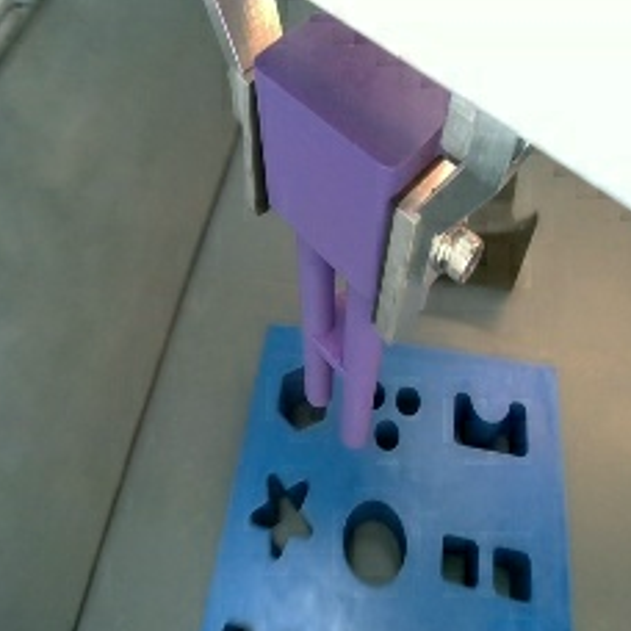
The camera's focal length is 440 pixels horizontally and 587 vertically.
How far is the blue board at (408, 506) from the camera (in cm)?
30.2
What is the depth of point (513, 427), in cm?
33.7
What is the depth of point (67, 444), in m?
0.36
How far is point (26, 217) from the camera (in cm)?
36.8
